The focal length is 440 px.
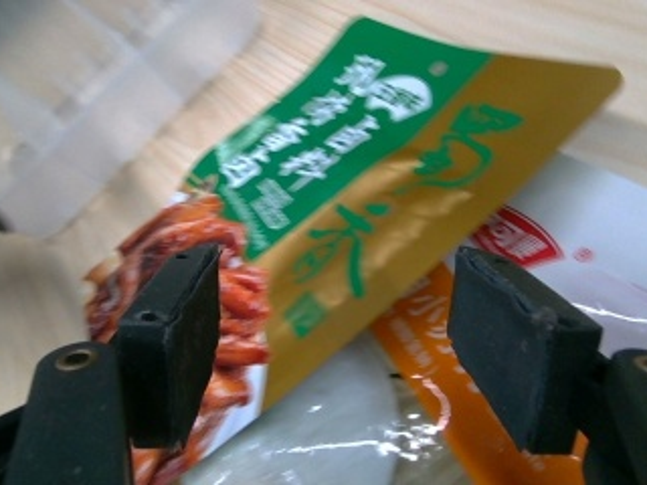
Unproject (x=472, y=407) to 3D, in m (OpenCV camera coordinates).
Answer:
(0.043, 0.049, 0.132)

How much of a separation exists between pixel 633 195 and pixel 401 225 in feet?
0.230

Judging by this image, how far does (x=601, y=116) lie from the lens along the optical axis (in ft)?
0.621

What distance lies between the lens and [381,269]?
15.1 centimetres

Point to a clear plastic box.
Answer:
[65,100]

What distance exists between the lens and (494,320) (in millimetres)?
85

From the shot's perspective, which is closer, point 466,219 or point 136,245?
point 466,219

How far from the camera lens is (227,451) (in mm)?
142

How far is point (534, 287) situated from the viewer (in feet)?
0.269

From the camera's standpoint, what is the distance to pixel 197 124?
279mm

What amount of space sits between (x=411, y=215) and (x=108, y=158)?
0.202 meters

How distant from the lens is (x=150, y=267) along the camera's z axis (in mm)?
216

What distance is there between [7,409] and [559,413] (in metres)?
0.280

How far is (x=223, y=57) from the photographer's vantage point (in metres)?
0.287

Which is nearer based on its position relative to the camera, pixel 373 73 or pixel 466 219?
pixel 466 219

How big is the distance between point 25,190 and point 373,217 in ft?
0.656

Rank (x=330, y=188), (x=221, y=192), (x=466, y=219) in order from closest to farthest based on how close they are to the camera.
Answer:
(x=466, y=219), (x=330, y=188), (x=221, y=192)

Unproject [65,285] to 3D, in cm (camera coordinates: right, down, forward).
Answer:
(-16.0, 2.7, 26.1)
